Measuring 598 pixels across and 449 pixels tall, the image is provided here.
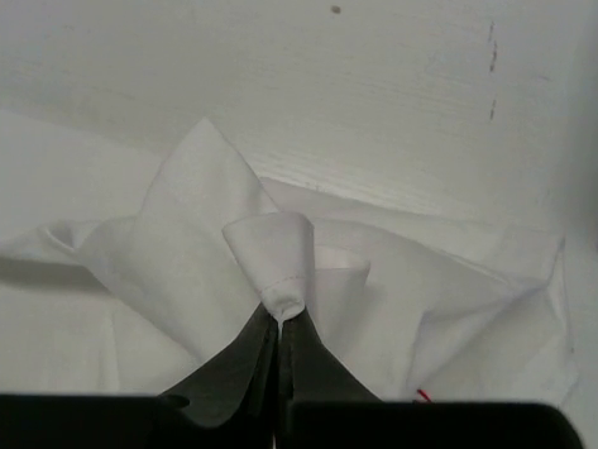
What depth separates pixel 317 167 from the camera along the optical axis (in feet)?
1.066

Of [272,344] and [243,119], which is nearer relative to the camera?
[272,344]

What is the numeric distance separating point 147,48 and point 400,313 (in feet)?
0.832

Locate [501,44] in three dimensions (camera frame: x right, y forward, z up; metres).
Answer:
(0.133, 0.330, 0.118)

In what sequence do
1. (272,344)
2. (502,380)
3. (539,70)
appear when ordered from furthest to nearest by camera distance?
(539,70)
(502,380)
(272,344)

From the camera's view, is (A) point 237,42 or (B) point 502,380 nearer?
(B) point 502,380

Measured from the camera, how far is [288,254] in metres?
0.143

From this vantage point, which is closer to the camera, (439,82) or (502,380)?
(502,380)

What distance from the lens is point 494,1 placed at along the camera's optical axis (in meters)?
0.337

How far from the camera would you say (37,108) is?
0.359m

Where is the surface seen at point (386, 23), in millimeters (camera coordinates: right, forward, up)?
(59, 343, 136)

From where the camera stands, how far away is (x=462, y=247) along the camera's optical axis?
30.2cm

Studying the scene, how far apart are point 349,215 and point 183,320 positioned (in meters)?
0.170

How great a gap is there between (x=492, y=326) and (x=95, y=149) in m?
0.285

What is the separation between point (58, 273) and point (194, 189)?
0.632ft

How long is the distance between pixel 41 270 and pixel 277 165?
0.568 feet

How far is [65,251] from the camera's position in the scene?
329 millimetres

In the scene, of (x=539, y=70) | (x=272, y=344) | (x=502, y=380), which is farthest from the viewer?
(x=539, y=70)

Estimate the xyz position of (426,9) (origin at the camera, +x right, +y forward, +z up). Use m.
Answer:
(0.086, 0.342, 0.145)

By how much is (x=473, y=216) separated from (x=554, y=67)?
11.3 cm

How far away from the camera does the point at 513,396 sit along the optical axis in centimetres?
28.0

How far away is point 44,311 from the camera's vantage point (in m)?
0.324

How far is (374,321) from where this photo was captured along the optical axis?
0.922 feet
